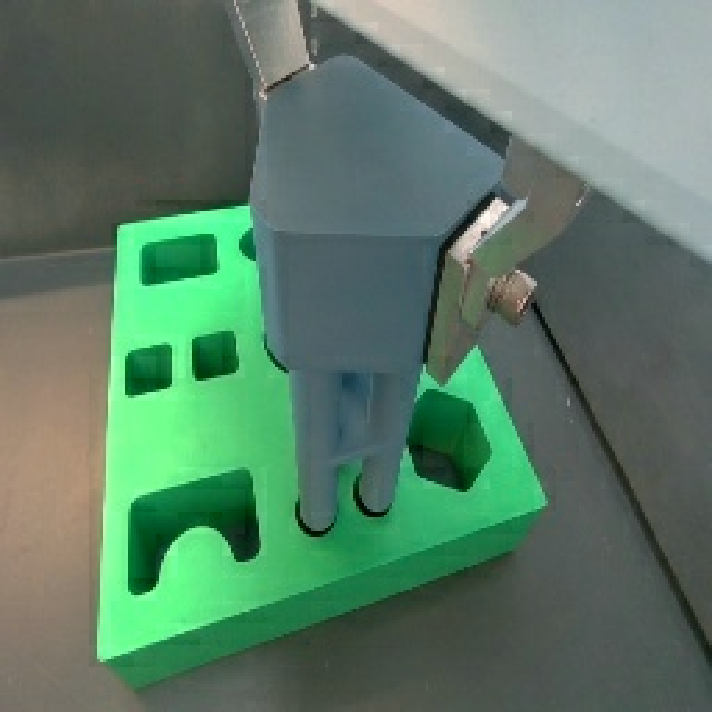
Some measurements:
**Can you tell how far point column 93, row 173 is from the camera (millimetres)? Digits only.**
356

**Can you tell how far point column 310, row 115 is from the camera (millimetres)? Digits only.**
128

**Can you tell how far point column 154, row 179 is from the camera (millimetres)? Digits only.**
369

**Can you tell how far point column 23, row 482 is from the camera (millimetres)? Digits only.**
273

**Can you tell how far point column 204, row 98 is from the camera (millimetres)? Digits only.**
351

**Can you tell how far point column 554, row 151 is from the camera (millimetres)? Digits only.**
70

